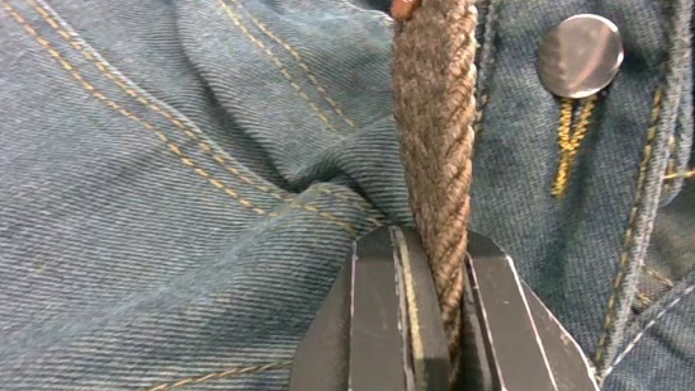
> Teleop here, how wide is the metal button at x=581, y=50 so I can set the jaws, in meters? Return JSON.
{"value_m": 0.015}
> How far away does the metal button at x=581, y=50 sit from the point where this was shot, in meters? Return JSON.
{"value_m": 0.092}
